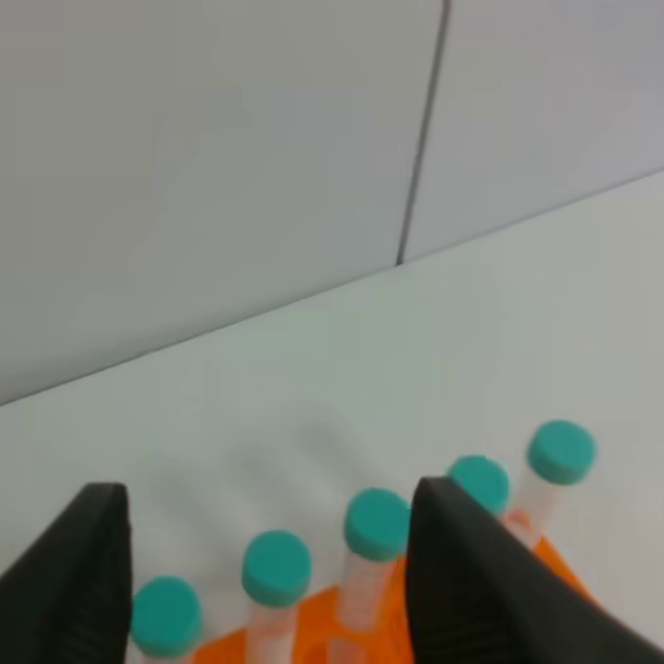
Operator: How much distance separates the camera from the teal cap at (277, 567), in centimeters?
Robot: 24.2 centimeters
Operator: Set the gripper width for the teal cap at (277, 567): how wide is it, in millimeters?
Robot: 20 millimeters
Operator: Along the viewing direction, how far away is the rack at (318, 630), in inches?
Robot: 11.8 inches
